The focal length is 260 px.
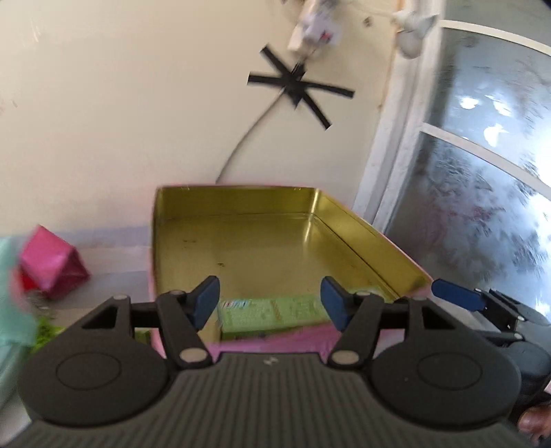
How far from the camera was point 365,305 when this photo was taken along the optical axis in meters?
0.089

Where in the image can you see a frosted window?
(482,172)

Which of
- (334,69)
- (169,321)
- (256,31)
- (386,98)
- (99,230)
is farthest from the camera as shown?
(386,98)

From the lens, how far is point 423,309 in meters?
0.081

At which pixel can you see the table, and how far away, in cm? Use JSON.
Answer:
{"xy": [113, 262], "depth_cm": 30.4}

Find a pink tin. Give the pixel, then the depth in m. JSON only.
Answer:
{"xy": [379, 241], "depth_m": 0.357}

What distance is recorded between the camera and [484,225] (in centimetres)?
38.7

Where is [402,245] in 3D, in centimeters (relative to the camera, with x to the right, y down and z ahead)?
(33.7, 6.1, 58.4)

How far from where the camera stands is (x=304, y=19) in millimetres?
293

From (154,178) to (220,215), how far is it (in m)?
0.135

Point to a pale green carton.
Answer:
(272, 314)

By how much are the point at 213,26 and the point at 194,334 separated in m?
0.394

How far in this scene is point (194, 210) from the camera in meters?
0.425

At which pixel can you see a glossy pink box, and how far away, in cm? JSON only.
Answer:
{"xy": [51, 265], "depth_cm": 21.6}

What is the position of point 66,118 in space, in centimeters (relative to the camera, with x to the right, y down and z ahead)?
(-28.7, -14.7, 26.1)

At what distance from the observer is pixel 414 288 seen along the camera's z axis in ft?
0.945

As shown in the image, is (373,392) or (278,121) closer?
(373,392)

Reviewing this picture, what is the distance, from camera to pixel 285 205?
1.609ft

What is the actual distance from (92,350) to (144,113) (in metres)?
0.355

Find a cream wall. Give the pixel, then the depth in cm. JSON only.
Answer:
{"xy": [103, 103], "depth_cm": 28.1}

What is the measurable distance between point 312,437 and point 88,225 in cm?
44.5

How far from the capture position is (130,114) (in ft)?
1.019

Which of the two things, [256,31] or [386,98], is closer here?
[256,31]
